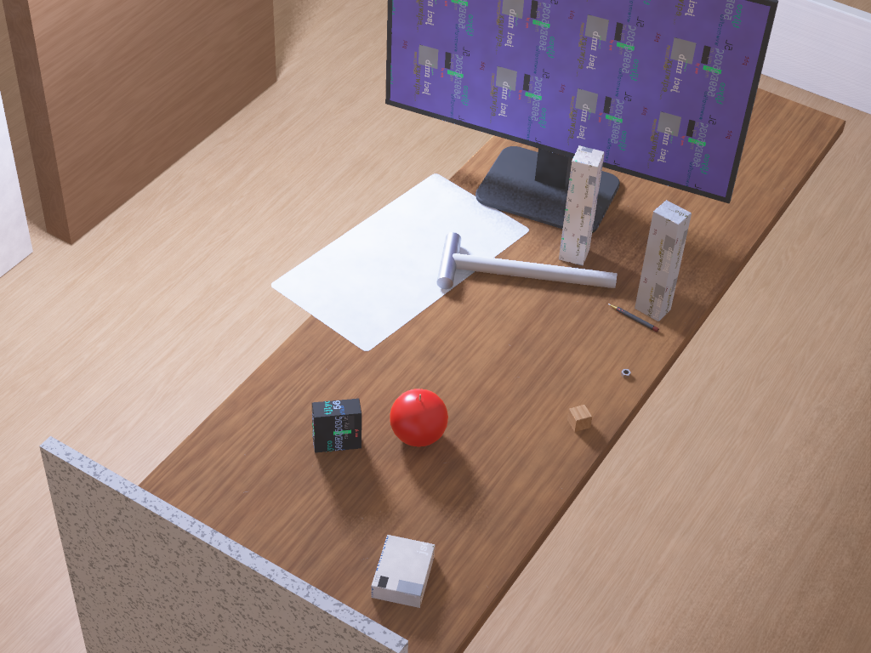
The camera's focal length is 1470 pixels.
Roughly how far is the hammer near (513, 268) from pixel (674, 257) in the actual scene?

0.3 m

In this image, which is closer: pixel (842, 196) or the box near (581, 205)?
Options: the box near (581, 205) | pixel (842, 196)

the box near (581, 205)

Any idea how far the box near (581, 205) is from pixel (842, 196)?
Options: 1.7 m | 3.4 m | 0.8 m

1.7 m

